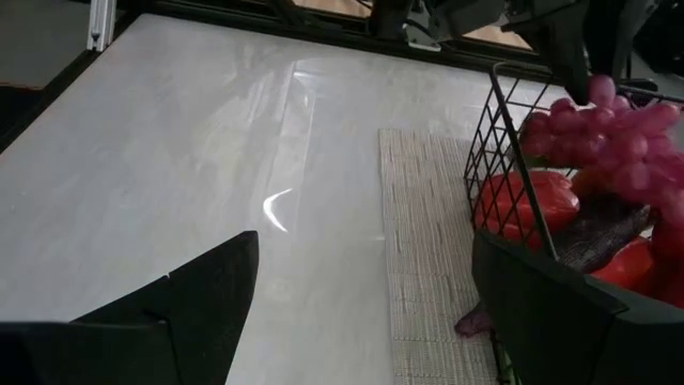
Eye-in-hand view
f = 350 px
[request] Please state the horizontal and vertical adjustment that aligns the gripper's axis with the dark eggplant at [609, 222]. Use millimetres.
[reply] 180 millimetres to the right / 50 millimetres down
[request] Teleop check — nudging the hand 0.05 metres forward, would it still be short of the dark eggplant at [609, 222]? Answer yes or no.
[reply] yes
